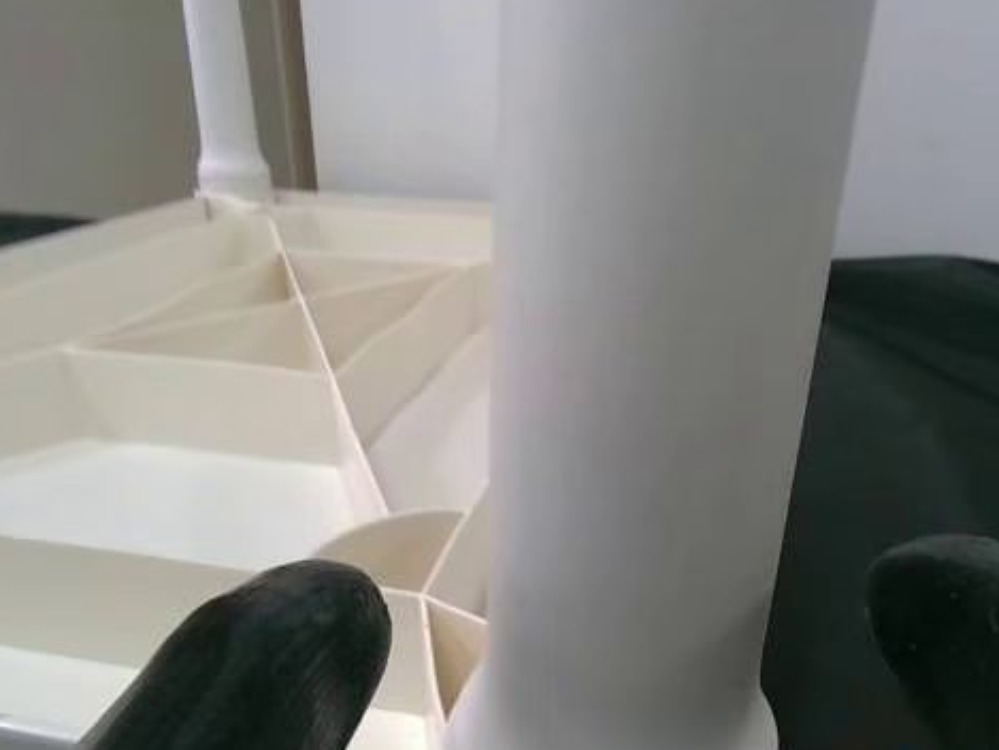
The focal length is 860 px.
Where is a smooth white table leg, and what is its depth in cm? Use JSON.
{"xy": [678, 122], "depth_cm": 6.8}
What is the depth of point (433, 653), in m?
0.153
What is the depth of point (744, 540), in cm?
8.9
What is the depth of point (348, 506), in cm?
25.0
